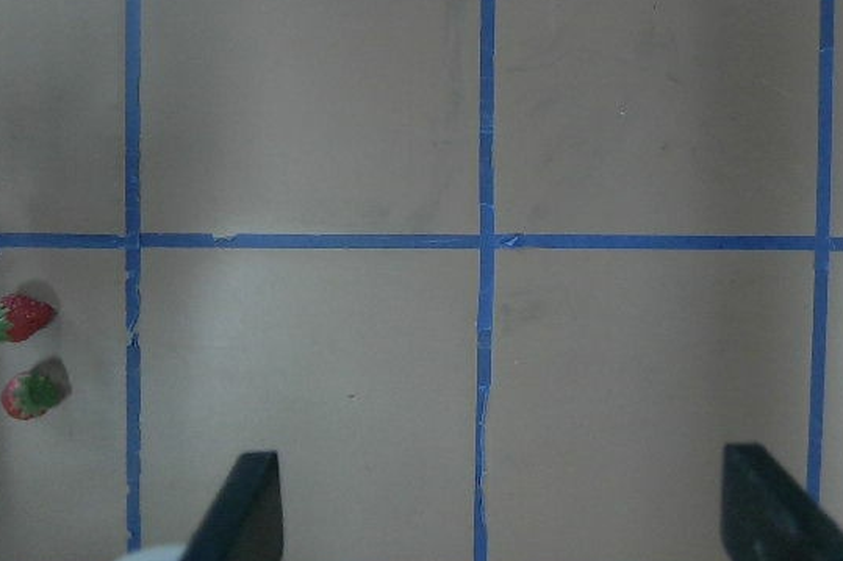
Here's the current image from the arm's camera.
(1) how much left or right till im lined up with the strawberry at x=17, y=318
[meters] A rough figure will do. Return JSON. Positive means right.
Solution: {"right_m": -0.29}
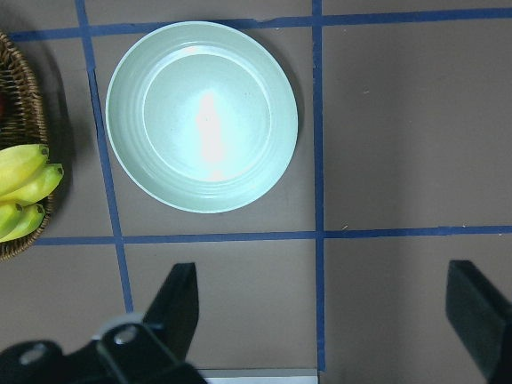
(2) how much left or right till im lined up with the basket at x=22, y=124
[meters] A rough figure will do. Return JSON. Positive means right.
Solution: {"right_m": -0.31}
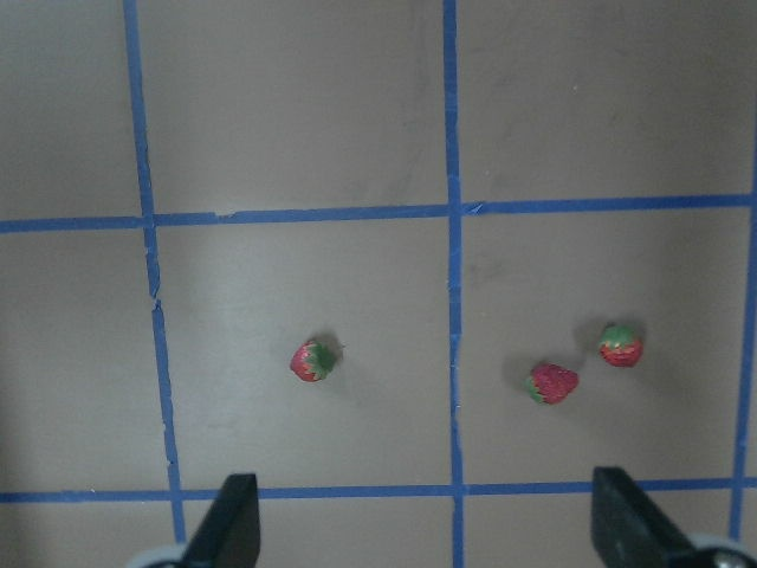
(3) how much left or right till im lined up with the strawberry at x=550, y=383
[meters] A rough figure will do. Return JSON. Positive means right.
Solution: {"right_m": 0.12}
